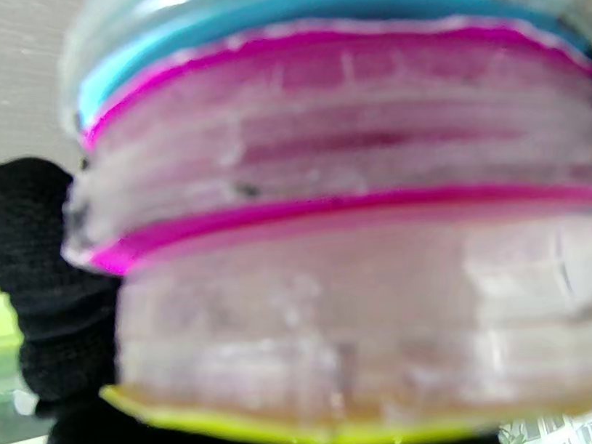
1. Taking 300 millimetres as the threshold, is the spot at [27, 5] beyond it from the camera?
No
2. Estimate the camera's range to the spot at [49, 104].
223 millimetres
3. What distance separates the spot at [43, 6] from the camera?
159 millimetres
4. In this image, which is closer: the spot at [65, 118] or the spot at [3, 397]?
The spot at [65, 118]
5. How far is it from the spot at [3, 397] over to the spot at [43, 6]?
420 millimetres
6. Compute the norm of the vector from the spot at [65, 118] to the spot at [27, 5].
89 millimetres
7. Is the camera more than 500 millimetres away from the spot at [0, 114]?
No
